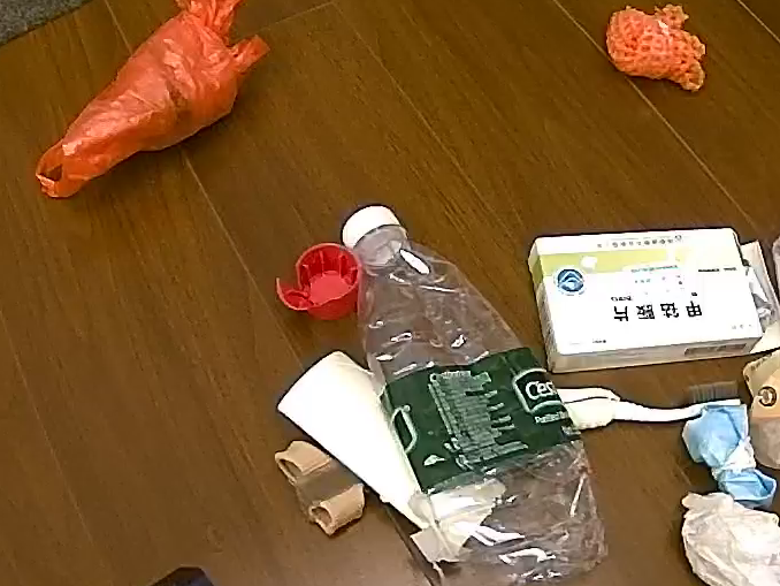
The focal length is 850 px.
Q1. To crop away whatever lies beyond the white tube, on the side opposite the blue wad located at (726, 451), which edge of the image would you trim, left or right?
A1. Left

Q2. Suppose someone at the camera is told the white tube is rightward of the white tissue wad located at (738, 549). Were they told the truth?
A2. No

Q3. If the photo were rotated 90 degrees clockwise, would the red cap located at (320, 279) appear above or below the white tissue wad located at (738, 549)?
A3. Above

